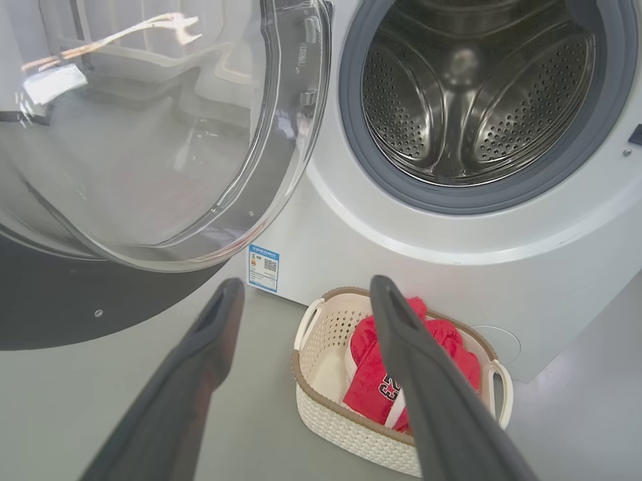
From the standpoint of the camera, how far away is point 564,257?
0.464 m

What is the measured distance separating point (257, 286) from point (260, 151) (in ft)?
1.387

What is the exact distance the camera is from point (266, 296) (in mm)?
742

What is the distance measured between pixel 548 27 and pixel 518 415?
2.182ft

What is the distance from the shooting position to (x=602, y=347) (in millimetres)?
761

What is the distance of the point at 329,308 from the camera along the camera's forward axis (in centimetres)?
58.5

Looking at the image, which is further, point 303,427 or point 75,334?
point 303,427

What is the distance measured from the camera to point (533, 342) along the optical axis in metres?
0.557

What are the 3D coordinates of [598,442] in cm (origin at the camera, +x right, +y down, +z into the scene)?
(48.0, 35.0, 56.7)

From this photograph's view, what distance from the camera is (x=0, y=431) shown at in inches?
17.58

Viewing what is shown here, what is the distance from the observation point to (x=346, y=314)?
0.600m

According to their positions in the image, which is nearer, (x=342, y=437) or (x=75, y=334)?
(x=75, y=334)

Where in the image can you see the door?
[79, 133]

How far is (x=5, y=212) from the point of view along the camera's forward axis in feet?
0.615

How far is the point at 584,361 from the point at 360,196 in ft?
2.064

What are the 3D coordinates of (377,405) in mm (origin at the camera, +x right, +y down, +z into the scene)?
(84, 245, 494)

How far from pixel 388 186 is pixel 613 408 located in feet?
2.031
